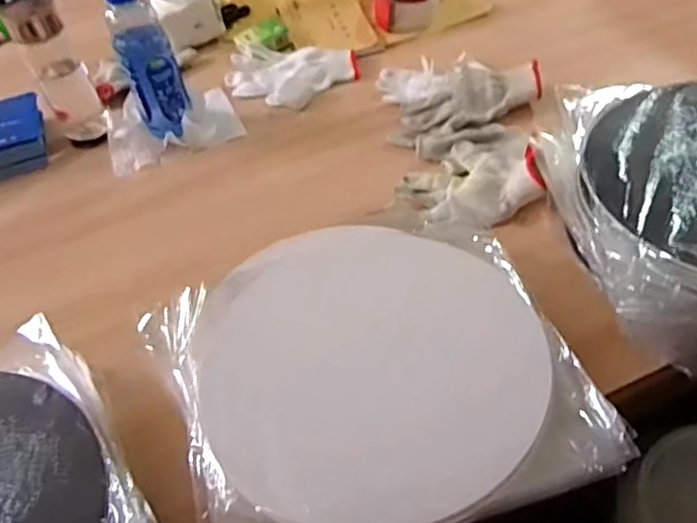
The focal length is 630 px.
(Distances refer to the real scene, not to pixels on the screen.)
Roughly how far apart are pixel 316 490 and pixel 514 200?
0.414 metres

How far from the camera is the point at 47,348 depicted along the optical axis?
0.595 metres

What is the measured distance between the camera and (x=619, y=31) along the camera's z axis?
3.294 feet

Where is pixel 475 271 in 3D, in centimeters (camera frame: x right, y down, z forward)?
(12.4, 1.0, 60.4)

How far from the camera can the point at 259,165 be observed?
33.52 inches

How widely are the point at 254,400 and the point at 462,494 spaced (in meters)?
0.192

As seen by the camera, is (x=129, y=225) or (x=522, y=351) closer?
(x=522, y=351)

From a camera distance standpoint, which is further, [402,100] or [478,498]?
[402,100]

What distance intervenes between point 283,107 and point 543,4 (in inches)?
19.18

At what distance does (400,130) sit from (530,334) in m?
0.401

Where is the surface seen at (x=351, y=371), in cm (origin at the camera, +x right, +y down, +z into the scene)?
(0.4, 9.9, 55.8)

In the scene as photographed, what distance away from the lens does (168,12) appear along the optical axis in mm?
1016

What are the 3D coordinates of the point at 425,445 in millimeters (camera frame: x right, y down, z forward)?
(64, 152, 504)

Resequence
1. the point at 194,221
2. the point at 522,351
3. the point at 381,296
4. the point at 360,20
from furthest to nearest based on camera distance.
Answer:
the point at 360,20, the point at 194,221, the point at 381,296, the point at 522,351

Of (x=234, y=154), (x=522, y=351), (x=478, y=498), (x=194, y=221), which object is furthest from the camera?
(x=234, y=154)

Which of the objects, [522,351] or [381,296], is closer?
[522,351]

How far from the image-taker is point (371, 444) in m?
0.511

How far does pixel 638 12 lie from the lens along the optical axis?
3.360 ft

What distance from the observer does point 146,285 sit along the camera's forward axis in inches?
28.04

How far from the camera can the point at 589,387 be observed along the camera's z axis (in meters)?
0.509

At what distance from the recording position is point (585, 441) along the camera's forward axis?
1.573 ft

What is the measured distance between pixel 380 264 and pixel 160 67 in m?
0.427

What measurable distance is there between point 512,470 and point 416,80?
2.037ft
